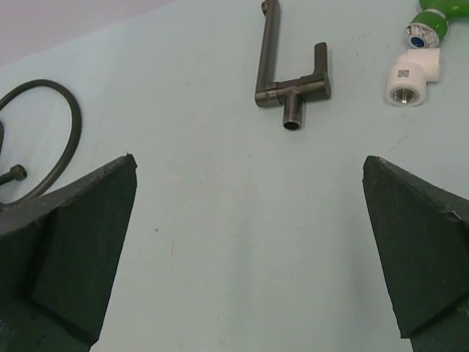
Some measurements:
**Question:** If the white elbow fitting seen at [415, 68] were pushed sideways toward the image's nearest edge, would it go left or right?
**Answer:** right

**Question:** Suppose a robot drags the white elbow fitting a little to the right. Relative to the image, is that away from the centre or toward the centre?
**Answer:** away from the centre

